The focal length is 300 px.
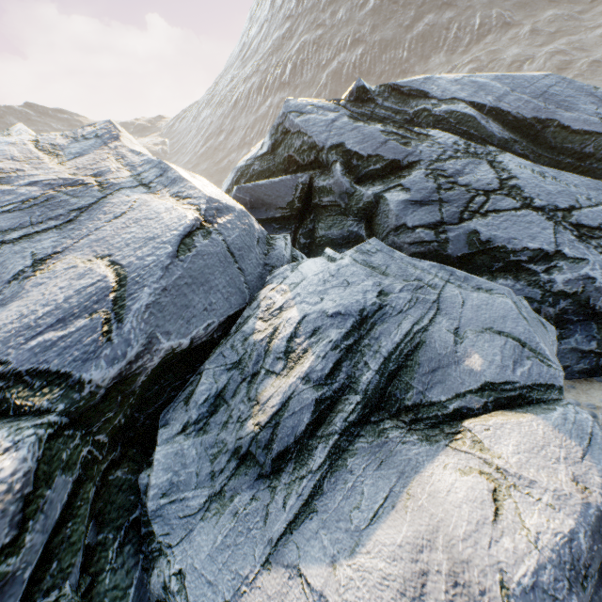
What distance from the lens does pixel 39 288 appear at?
507cm

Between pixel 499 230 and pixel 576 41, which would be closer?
pixel 499 230

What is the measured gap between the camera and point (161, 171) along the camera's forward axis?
7707 mm

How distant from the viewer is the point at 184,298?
16.6 ft

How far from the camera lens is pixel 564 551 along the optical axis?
2.67 m

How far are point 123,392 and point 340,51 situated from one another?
86.6 meters

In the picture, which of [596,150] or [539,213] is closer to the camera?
[539,213]

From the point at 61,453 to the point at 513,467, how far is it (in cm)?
512

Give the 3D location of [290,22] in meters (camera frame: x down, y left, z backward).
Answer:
(-74.01, 2.87, -79.88)

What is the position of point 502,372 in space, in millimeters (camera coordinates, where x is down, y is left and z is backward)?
(996, -2794, -4168)

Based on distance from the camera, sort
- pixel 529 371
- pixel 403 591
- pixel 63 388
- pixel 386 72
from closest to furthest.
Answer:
pixel 403 591 → pixel 63 388 → pixel 529 371 → pixel 386 72

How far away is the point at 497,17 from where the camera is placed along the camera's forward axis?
185 feet

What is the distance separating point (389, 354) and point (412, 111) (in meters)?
10.1

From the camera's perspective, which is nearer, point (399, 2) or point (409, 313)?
point (409, 313)

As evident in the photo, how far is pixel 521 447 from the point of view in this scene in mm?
3434

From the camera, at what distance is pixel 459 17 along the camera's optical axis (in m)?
59.7

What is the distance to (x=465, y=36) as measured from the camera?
57.9 m

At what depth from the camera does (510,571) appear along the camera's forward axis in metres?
2.63

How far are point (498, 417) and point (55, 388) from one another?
18.2ft

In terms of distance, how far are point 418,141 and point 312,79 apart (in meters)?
75.5

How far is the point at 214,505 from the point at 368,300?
3.79 m

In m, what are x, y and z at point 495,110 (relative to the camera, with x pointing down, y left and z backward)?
(-6.35, -6.48, -10.04)

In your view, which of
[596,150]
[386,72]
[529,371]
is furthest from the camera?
[386,72]
